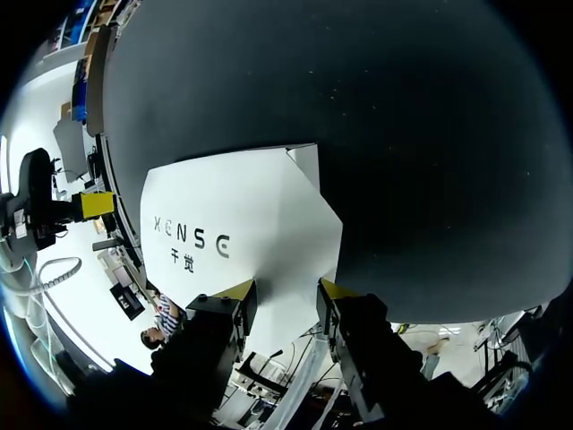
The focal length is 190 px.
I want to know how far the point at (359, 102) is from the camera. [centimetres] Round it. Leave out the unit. 10
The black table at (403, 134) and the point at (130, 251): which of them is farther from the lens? point at (130, 251)
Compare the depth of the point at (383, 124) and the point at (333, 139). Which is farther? point at (333, 139)
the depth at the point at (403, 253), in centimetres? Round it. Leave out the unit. 13
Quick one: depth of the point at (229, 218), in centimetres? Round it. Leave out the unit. 13
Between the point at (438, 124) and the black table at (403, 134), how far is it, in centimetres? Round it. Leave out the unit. 3
